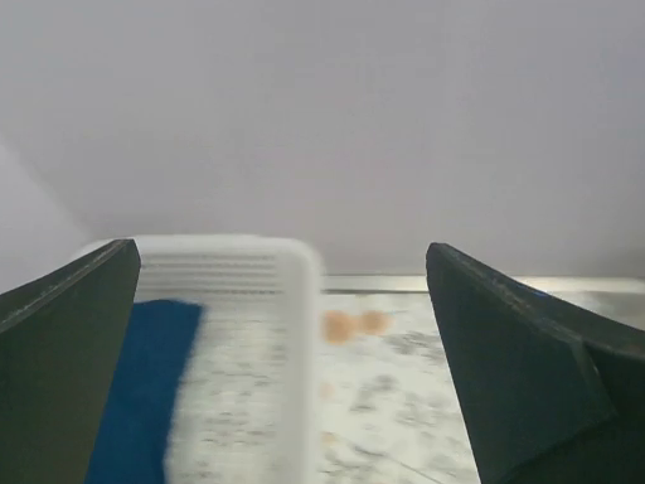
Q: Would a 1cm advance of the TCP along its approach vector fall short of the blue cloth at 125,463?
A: Yes.
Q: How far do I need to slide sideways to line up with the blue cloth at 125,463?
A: 156mm left.
